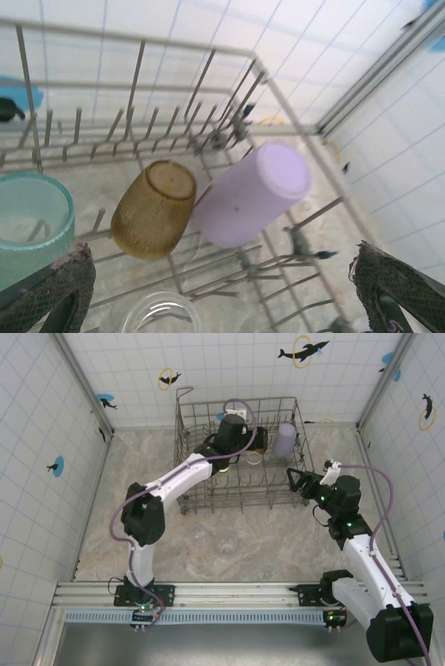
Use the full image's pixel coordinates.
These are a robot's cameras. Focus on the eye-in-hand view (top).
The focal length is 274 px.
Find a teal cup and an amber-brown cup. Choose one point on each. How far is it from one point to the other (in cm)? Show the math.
Teal cup: pixel (31, 222), depth ≈ 16.8 cm
Amber-brown cup: pixel (154, 208), depth ≈ 23.3 cm
Gap in the image plane ≈ 6.2 cm
Depth gap = 23.3 − 16.8 = 6.5 cm
Total distance = √(gap in the image plane² + depth gap²) = √(6.2² + 6.5²) = 9.0 cm
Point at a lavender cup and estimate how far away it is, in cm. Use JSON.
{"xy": [254, 195], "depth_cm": 24.5}
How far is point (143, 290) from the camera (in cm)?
30.0
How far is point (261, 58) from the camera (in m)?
0.44
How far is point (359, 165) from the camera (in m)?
0.62
